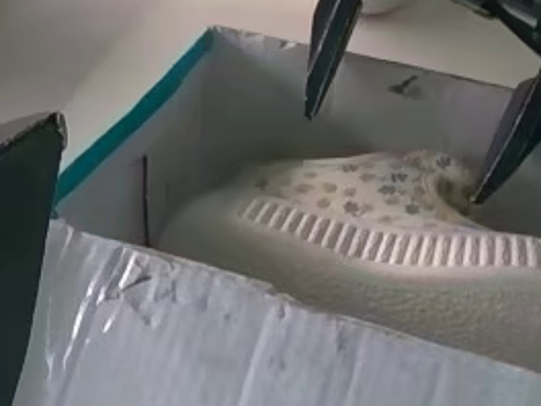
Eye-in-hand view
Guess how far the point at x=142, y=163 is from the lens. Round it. 27 cm
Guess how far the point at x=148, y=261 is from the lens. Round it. 20 cm
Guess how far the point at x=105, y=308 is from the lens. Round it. 19 cm
